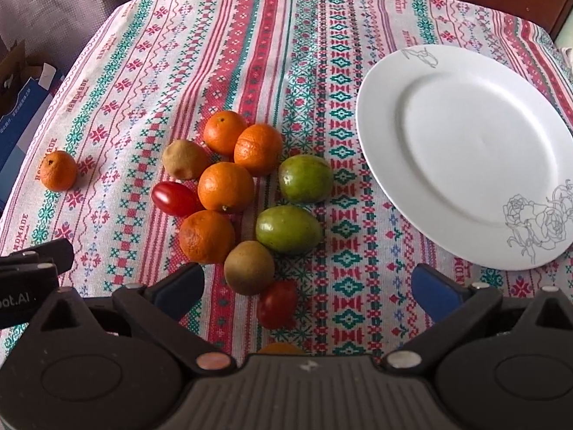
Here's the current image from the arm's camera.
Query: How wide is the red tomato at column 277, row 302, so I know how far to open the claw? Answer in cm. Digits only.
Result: 2
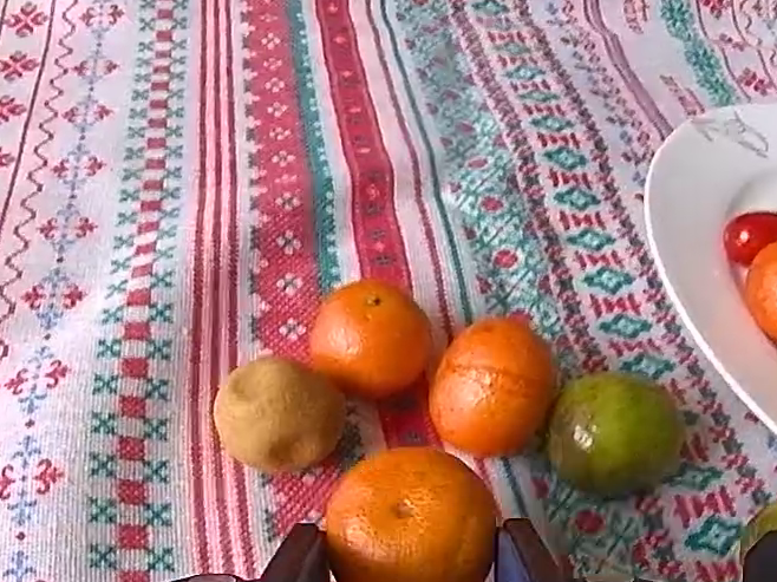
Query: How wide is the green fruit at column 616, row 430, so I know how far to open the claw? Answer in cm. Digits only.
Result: 3
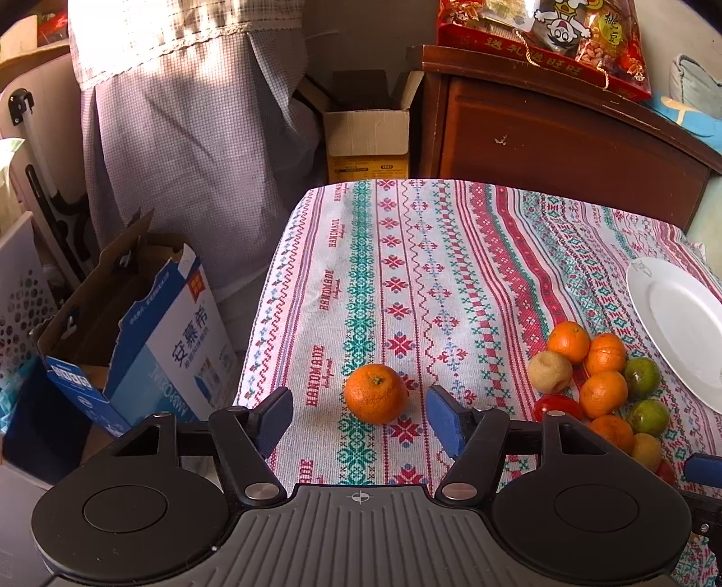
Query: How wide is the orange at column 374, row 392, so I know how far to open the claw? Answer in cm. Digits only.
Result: 3
